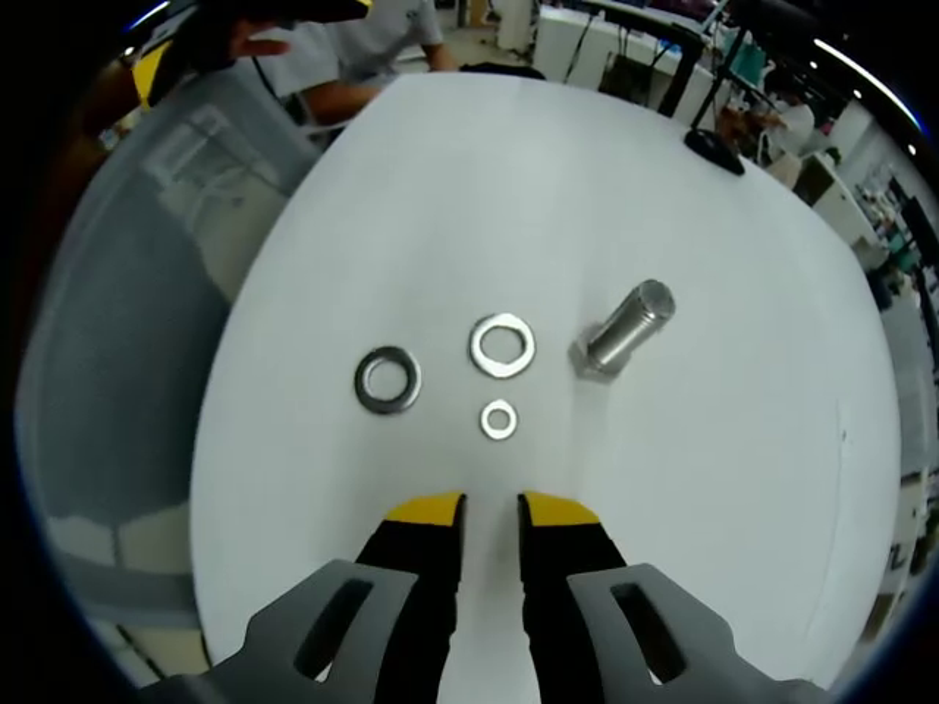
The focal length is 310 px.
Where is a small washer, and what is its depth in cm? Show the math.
Position in the image: (498, 420)
Edge pixels: (498, 399), (498, 440)
Size in the image = 440 - 399 = 41 px
Physical size ≈ 2.0 cm
Depth = focal length · physical size / size in the image = 310 · 2.0 / 41 = 15.1 cm
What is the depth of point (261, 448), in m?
0.137
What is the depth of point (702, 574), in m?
0.117
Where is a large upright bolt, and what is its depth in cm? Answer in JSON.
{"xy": [624, 330], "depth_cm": 11.8}
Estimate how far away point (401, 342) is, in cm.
16.1
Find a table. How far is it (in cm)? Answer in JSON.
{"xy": [440, 175], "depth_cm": 21.0}
